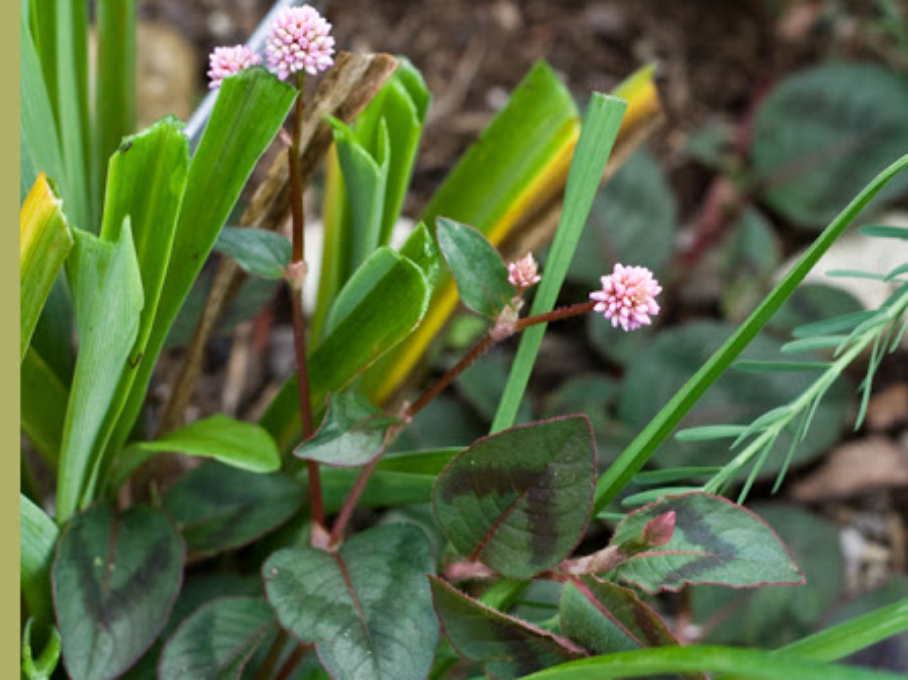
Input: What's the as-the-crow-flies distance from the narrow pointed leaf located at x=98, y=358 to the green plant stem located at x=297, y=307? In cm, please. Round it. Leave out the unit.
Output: 4
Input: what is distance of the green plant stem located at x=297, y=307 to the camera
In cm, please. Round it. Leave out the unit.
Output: 32
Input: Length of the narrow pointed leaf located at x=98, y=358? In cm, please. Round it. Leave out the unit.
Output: 5
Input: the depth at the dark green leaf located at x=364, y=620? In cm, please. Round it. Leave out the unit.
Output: 32
